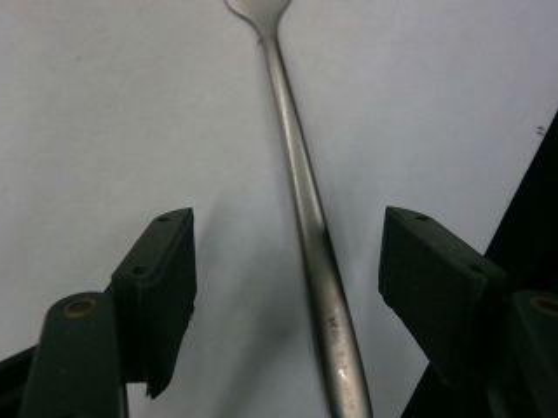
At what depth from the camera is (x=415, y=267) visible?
0.09 meters

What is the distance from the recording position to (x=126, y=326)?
6.4 cm

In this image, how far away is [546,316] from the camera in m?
0.06

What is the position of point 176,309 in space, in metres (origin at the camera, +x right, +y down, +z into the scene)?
(-0.021, 0.021, 0.078)

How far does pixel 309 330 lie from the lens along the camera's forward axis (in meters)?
0.12

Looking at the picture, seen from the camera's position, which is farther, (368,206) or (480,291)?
(368,206)

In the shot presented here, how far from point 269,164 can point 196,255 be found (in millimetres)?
36

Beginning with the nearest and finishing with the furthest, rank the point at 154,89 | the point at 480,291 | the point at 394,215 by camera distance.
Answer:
the point at 480,291 < the point at 394,215 < the point at 154,89

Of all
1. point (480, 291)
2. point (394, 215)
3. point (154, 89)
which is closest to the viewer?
point (480, 291)

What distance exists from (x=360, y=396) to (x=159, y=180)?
3.65 inches

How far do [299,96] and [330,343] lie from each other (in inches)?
3.09

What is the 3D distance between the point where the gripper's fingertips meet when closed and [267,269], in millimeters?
14

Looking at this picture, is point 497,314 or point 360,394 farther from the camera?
point 360,394

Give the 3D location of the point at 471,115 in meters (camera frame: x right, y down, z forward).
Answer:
(0.062, -0.030, 0.126)

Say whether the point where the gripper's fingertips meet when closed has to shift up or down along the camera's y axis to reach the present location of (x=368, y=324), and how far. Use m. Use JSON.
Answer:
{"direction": "down", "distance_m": 0.029}

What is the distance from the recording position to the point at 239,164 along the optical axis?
0.389 feet

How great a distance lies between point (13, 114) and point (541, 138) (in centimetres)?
16.9

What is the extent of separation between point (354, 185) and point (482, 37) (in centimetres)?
6.5

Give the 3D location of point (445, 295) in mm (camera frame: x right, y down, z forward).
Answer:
(32, 17, 76)

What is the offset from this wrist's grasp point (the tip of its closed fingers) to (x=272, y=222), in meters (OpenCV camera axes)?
(-0.005, -0.003, 0.005)

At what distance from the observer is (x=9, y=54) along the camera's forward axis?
11.3cm

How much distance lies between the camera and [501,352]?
0.07m

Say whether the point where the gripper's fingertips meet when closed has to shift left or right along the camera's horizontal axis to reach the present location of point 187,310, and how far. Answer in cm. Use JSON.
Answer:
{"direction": "left", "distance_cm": 2.5}

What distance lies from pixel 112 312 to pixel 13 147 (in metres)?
0.09

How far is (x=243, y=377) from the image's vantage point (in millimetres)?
117

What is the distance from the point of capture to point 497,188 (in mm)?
126
